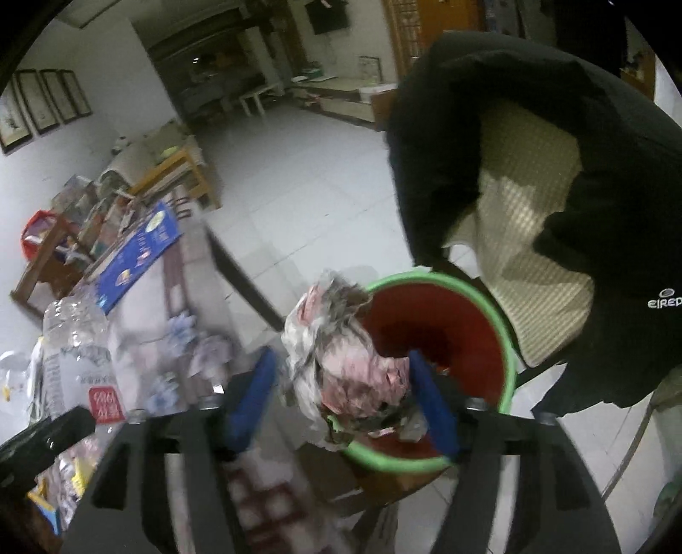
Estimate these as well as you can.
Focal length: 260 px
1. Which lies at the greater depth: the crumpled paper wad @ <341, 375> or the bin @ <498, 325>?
bin
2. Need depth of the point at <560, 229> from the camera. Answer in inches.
7.4
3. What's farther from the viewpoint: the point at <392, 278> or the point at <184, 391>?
point at <392, 278>
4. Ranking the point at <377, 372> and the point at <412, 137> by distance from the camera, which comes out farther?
point at <412, 137>
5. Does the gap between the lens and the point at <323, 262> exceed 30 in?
Yep.
